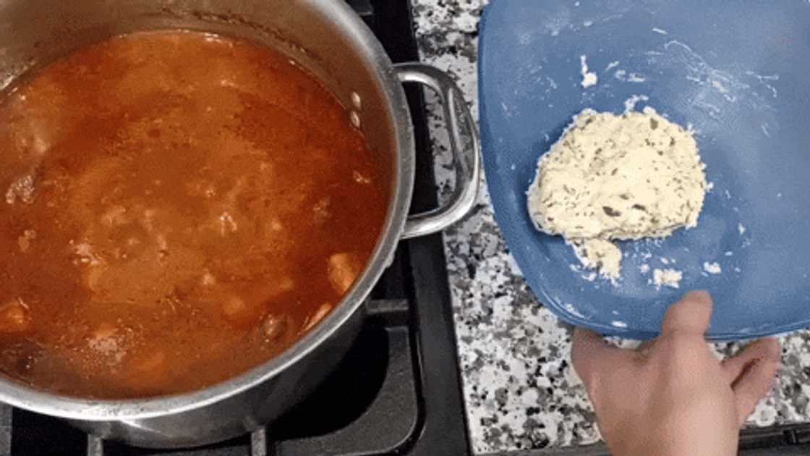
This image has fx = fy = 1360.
Is the spot at pixel (x=806, y=90) nearer to the camera than the spot at pixel (x=32, y=373), or the other way round? Answer: The spot at pixel (x=32, y=373).
depth of the dumpling dough
Use inches. Answer: 35.4 inches.
i need the depth for the pot handle
Use inches. Answer: 32.4 inches.
At what distance from the camera does the spot at pixel (x=498, y=316) appear? Use inches. Answer: 35.6 inches.
how far away is the spot at pixel (x=178, y=110) from the camera in this shot
Use inches. Answer: 35.2 inches.
How far apart are the dumpling dough at (x=616, y=183) and the spot at pixel (x=806, y=90) in real space, point to point? Use inches. Answer: 6.6 inches.
